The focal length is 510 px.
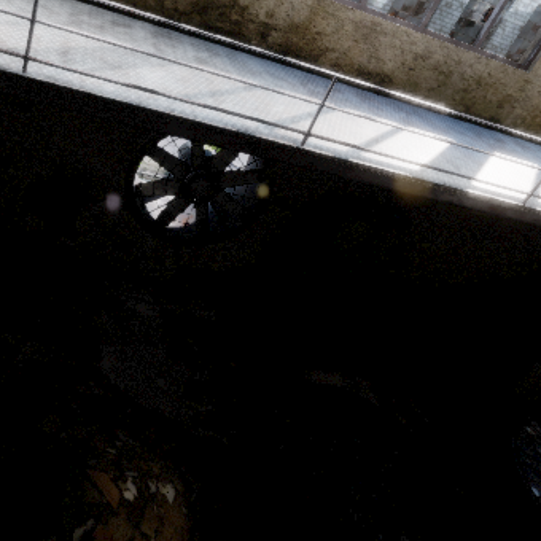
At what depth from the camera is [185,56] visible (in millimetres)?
5061

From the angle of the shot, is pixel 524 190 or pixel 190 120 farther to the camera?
pixel 524 190

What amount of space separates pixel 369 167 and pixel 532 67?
4.34 metres

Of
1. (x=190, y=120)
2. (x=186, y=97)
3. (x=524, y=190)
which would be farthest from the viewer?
(x=524, y=190)

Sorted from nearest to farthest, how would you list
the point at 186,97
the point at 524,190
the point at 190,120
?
the point at 190,120 < the point at 186,97 < the point at 524,190

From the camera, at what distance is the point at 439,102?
7361 millimetres

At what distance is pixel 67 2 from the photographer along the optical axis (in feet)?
16.3

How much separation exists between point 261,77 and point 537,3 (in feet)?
110

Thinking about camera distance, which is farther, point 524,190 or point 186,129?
point 524,190

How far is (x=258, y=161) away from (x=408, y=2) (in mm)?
48236

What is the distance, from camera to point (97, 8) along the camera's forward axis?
5.20m

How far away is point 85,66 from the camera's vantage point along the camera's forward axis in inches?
151

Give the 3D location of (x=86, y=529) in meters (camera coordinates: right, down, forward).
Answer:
(-1.67, 2.26, 4.73)

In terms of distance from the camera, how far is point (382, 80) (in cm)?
687

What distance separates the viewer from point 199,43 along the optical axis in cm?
565

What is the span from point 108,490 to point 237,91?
13.3ft

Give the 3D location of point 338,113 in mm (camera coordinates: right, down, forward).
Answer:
(717, -1750, 5551)

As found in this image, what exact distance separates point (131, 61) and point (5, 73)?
1.36m

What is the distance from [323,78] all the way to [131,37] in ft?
8.99

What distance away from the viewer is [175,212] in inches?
295

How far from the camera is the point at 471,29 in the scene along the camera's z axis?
38568mm

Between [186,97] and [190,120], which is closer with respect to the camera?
[190,120]

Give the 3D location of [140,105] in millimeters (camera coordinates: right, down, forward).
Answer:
(-1003, -1276, 3679)
